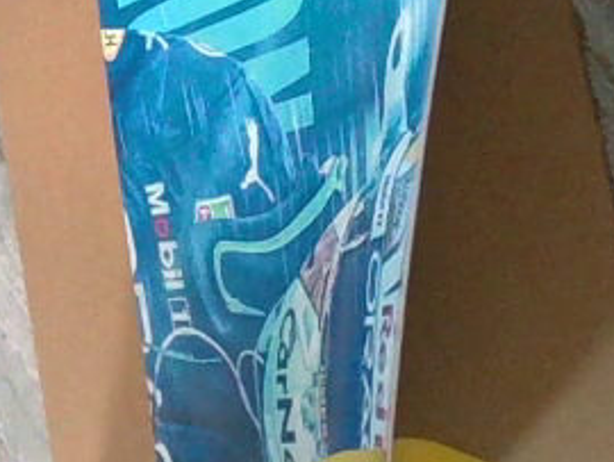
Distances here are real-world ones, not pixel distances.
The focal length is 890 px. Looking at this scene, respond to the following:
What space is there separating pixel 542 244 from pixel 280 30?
101mm

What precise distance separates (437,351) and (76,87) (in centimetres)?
20.0

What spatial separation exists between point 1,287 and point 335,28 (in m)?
0.275

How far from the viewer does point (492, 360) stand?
0.210 metres

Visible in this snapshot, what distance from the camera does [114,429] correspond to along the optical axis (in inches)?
14.39

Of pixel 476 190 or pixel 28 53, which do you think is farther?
pixel 28 53

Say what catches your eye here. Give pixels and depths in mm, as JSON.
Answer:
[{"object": "mat", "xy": [556, 335], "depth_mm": 195}]

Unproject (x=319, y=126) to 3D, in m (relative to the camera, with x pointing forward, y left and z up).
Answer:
(0.237, -0.004, 0.028)

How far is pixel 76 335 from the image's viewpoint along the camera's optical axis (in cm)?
38.4

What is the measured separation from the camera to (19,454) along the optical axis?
44.8 centimetres

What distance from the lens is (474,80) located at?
203 mm

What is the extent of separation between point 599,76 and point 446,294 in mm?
67

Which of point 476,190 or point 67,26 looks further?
point 67,26

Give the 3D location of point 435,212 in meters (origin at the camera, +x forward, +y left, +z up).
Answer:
(0.218, -0.032, 0.005)

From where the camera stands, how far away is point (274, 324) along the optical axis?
26.3cm

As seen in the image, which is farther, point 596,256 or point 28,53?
point 28,53

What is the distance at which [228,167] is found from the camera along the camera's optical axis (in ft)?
0.911

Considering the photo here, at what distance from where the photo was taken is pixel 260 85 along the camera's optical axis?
260mm
